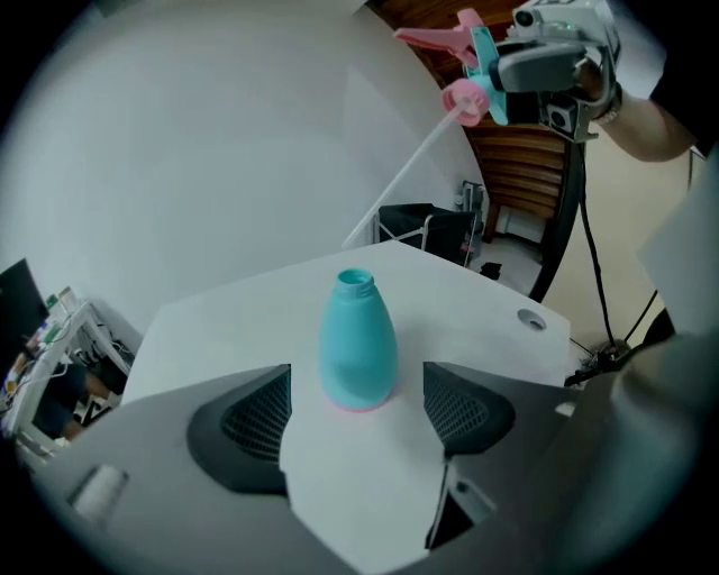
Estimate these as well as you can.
Q1. The spot at (343, 212) and the teal plastic spray bottle located at (356, 343): which of them is farther from the lens?
A1. spot at (343, 212)

Q2. need distance the teal plastic spray bottle located at (356, 343) to the spot at (293, 262)
(in metres) Round it.
A2. 1.17

Q3. What's the range from the camera to the spot at (370, 352) in metres? Round it.
A3. 0.11

Q4. Based on this photo, what's the distance between the spot at (370, 352) and the spot at (343, 212) in metres? Round it.
A4. 1.24

Q5. how much further is the spot at (293, 262) than the spot at (289, 200) from the cam
(in metres) Round it.
A5. 0.20

Q6. The spot at (338, 165) and the spot at (456, 208): which of them is farther from the lens?
A6. spot at (456, 208)

Q7. How far does the spot at (338, 165) sit from the spot at (456, 208) in metres? Round it.
A7. 1.76

Q8. Report the depth value at the spot at (500, 295). (in metres) Round it.
A8. 0.32

